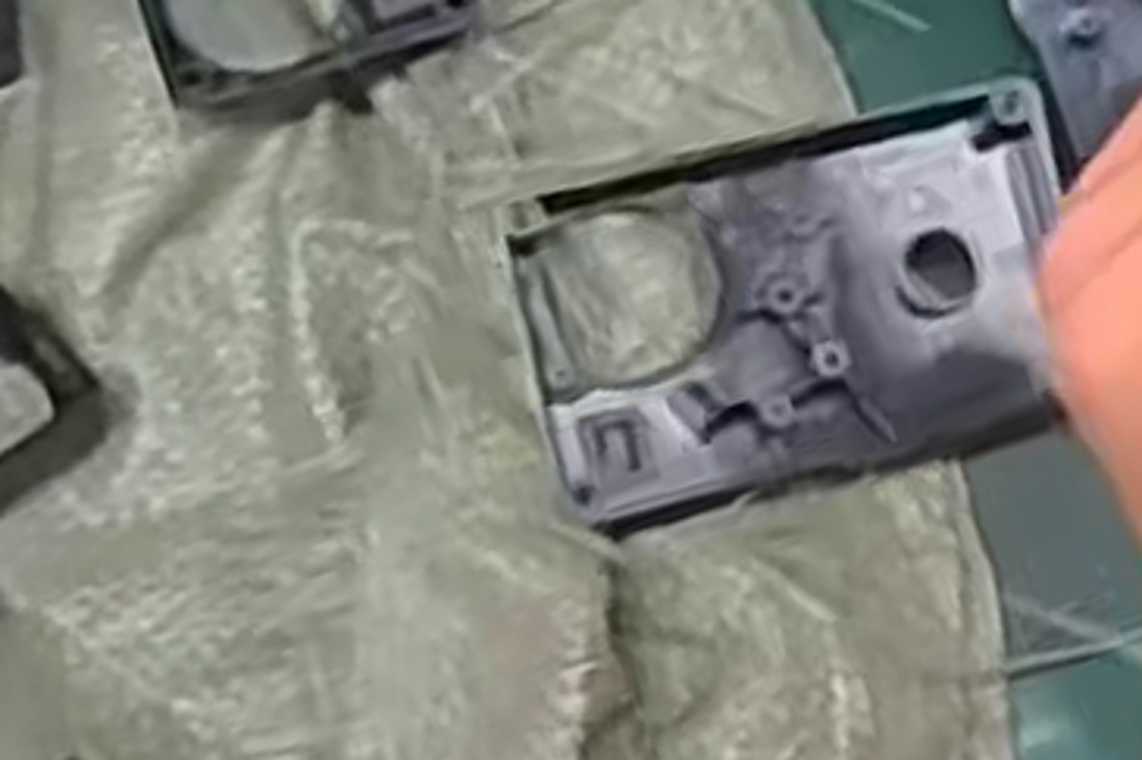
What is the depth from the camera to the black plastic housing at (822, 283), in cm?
40.0
